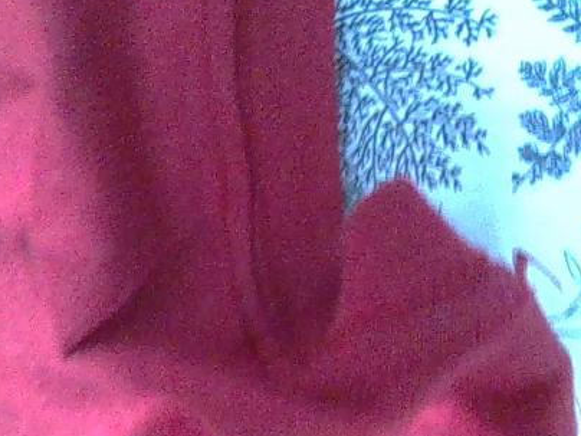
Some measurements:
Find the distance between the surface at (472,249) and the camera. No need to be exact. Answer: ~11 cm.
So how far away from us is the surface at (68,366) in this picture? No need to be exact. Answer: ~12 cm.
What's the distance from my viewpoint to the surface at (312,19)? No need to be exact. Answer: ~11 cm.
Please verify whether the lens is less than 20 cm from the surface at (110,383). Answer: Yes.
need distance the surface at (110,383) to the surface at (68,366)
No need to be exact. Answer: ~1 cm.
